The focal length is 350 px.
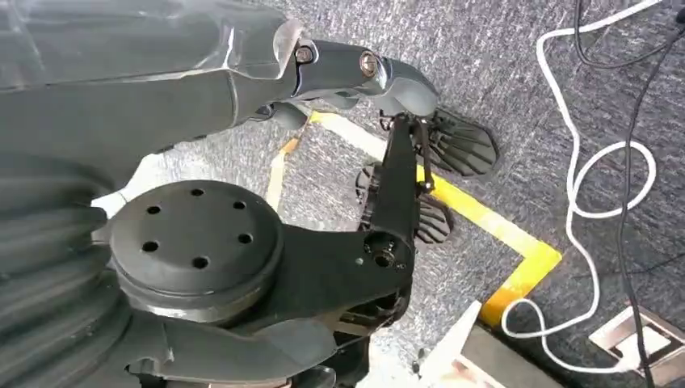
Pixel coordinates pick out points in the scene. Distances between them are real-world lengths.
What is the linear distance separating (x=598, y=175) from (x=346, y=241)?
0.461 metres

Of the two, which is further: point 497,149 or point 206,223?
point 497,149

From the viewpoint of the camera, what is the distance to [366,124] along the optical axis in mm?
787

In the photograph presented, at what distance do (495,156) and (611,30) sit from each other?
0.782ft

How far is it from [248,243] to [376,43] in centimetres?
57.4

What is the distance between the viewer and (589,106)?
0.521 metres

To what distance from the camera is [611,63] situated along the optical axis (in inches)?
18.48

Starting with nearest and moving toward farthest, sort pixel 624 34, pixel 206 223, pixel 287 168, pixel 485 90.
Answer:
pixel 206 223 < pixel 624 34 < pixel 485 90 < pixel 287 168

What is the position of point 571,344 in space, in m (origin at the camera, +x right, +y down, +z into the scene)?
(0.444, 0.296, 0.678)

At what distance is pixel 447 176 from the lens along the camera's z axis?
70.3cm

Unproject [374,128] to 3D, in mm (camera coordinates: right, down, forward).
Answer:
(60, -151, 777)

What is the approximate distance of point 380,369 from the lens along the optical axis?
3.657 ft

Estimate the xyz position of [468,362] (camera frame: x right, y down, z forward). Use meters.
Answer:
(0.241, 0.334, 0.686)

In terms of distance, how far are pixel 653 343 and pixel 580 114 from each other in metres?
0.415

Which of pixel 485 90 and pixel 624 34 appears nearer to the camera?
pixel 624 34

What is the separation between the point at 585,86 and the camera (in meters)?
0.515

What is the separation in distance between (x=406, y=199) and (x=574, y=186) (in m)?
0.336

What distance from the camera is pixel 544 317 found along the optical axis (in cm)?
69.2

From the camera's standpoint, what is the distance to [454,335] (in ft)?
2.627

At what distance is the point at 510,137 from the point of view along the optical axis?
60.6cm

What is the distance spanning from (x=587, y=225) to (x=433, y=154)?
0.957 ft

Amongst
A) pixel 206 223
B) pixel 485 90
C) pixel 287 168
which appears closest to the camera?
pixel 206 223

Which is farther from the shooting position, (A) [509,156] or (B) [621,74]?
(A) [509,156]
